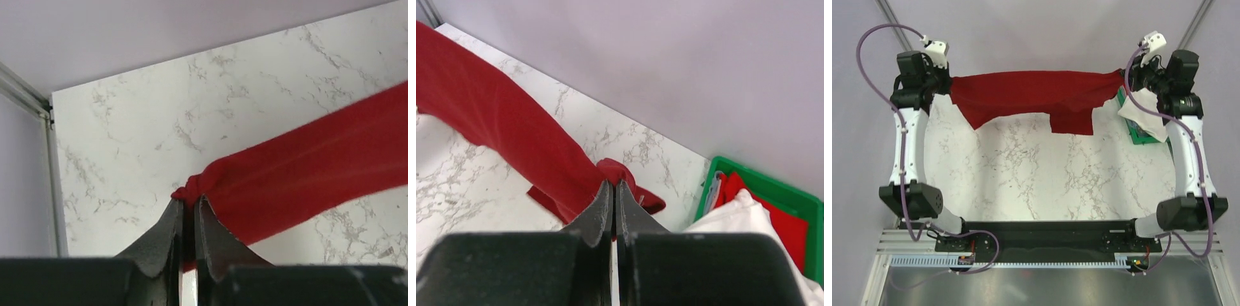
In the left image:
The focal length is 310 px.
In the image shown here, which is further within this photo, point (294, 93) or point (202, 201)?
point (294, 93)

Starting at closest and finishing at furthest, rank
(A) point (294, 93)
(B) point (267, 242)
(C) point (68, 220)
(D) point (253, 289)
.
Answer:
(D) point (253, 289), (B) point (267, 242), (C) point (68, 220), (A) point (294, 93)

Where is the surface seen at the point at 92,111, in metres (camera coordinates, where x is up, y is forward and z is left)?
(0.075, 0.558, 0.200)

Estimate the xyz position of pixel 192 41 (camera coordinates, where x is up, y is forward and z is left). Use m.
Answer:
(0.194, 0.547, 0.020)

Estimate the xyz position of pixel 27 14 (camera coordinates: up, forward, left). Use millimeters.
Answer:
(185, 413, 236)

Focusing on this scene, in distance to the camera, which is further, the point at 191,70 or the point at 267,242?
the point at 191,70

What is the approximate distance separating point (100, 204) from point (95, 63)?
0.799ft

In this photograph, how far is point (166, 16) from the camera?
0.481 metres

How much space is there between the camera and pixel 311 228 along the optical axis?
469mm

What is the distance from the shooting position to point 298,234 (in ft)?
1.535

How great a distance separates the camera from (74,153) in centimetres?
53.7

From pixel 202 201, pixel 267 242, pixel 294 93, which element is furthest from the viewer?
pixel 294 93

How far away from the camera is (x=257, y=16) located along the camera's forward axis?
529 millimetres

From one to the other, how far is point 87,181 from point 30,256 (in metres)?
0.144

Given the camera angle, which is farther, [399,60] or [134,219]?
[399,60]

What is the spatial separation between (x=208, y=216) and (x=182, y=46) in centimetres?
49.0

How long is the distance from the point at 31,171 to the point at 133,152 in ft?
0.596

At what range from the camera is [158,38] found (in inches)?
20.49

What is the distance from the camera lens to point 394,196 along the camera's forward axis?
473 mm

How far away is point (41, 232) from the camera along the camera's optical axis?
0.510m

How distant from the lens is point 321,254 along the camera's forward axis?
0.457 m

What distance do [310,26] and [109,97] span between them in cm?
38.3

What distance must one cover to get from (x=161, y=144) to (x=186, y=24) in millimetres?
197
